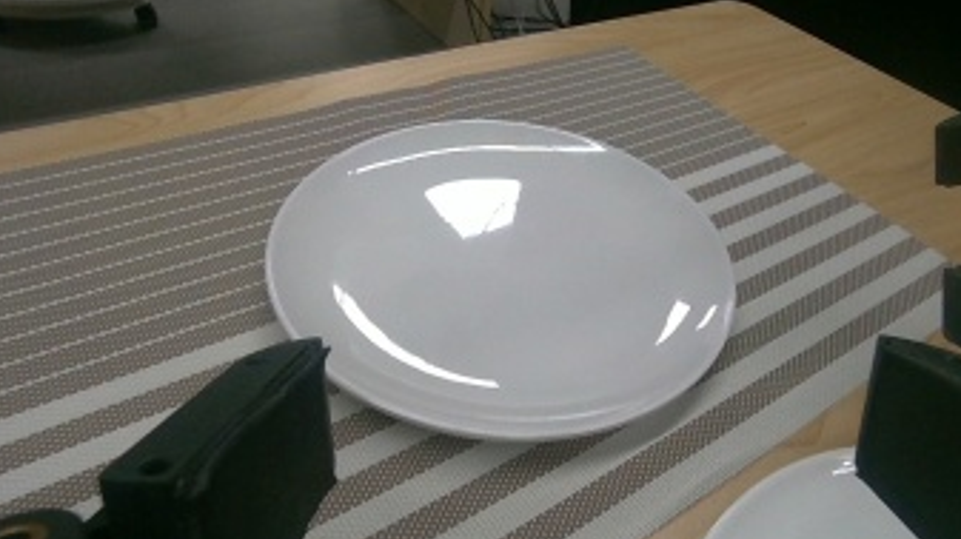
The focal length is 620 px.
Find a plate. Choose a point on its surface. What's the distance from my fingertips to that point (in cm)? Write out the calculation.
Where the fingertips would meet: at (582, 371), depth ≈ 11.4 cm
Plate: at (500, 275), depth ≈ 28.0 cm
Ahead = object depth - fingertip depth = 28.0 - 11.4 = 16.6 cm
Right of the fingertips ≈ -2.3 cm
Down from the fingertips ≈ -3.2 cm
Total distance = sqrt(ahead^2 + right^2 + down^2) = sqrt(16.6^2 + (-2.3)^2 + (-3.2)^2) = 17.1 cm
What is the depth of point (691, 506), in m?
0.22
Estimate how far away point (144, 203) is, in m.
0.29
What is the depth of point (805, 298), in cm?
29.8
